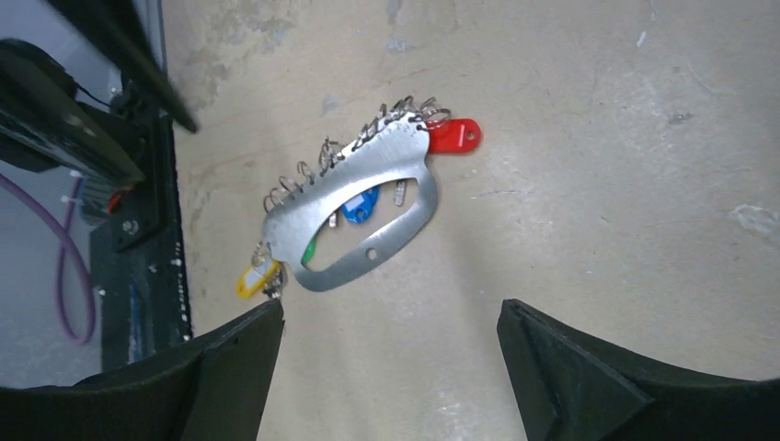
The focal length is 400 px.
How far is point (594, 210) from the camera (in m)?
0.21
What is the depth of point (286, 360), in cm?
28.1
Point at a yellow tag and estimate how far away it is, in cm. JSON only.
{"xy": [252, 281], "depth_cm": 31.0}
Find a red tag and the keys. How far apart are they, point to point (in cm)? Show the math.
Red tag: at (455, 134), depth ≈ 25.6 cm
Keys: at (360, 207), depth ≈ 27.7 cm
Offset in the image plane ≈ 7.8 cm
Depth offset = 27.7 − 25.6 = 2.1 cm
Total distance = √(offset in the image plane² + depth offset²) = √(7.8² + 2.1²) = 8.1 cm
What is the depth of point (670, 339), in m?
0.18
